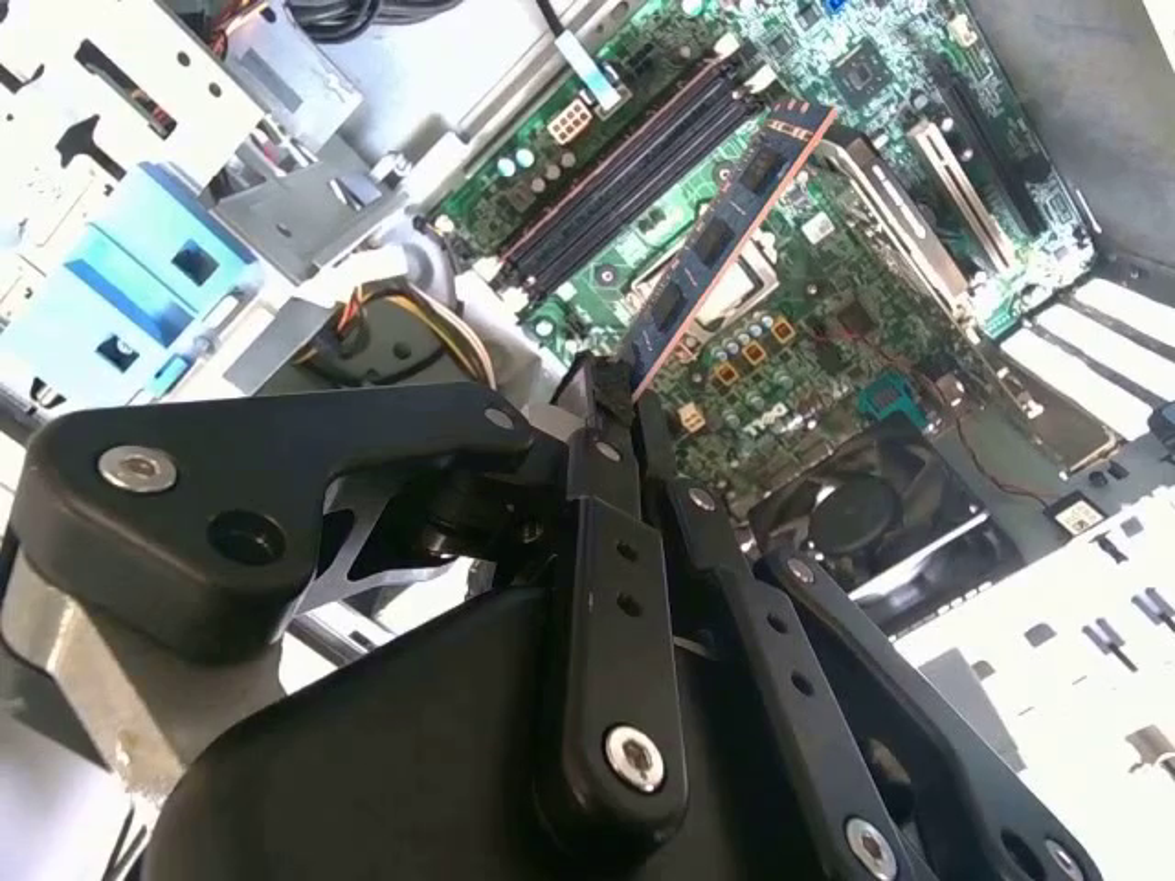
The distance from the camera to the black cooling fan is 0.31 m.
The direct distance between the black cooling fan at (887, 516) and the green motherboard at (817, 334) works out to 0.12 m.
